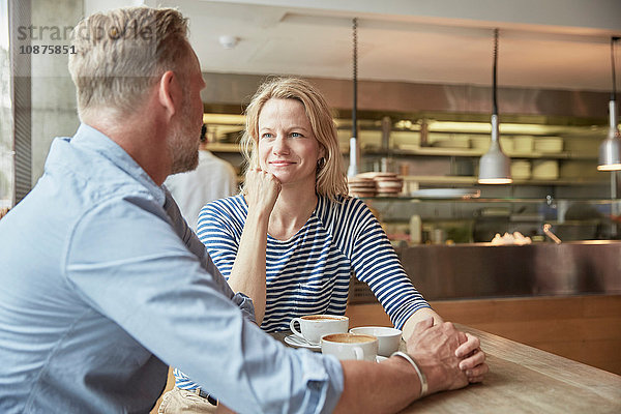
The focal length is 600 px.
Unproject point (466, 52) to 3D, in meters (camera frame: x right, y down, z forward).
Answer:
(1.18, -1.18, 4.55)

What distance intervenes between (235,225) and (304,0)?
2.00 metres

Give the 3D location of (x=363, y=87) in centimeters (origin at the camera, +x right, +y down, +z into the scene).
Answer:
(49, -109, 547)

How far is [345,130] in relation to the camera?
6.23 metres

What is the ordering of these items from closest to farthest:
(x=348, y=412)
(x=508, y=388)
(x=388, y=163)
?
1. (x=348, y=412)
2. (x=508, y=388)
3. (x=388, y=163)

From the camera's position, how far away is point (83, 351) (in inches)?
32.8

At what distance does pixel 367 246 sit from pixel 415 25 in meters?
2.47

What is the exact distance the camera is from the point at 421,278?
9.71 feet

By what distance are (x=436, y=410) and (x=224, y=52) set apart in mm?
3982

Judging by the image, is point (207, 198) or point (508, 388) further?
point (207, 198)

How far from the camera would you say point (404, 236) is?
18.2 feet

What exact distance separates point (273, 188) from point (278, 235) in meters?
0.14

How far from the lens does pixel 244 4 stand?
323 centimetres

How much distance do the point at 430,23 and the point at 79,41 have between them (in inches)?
118

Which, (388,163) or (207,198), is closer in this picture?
(207,198)

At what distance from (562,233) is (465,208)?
1.84 meters

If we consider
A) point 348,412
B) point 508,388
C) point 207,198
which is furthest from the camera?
point 207,198

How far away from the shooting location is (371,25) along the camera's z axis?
150 inches

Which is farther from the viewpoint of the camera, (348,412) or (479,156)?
(479,156)

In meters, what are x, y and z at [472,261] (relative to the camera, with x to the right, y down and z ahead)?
(0.83, 0.28, 3.05)

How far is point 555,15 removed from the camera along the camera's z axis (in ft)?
12.0

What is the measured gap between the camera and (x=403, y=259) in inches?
116

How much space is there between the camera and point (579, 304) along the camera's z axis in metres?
3.16
